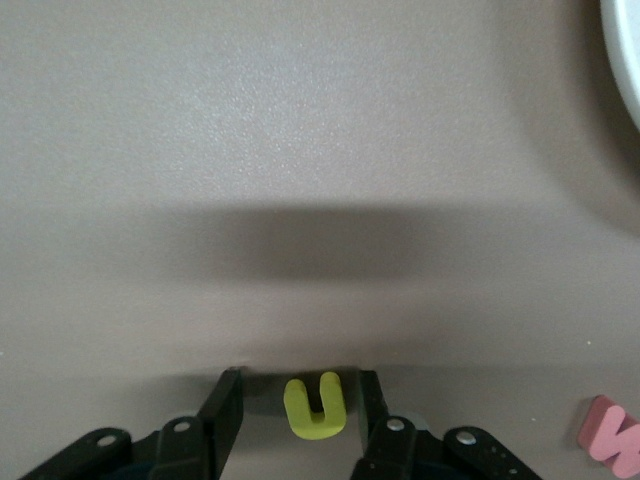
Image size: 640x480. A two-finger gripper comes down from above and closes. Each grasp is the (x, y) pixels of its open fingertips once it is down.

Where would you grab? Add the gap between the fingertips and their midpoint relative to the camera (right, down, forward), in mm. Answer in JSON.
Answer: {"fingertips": [[260, 410], [371, 397]], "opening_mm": 46, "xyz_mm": [-3, 66, 158]}

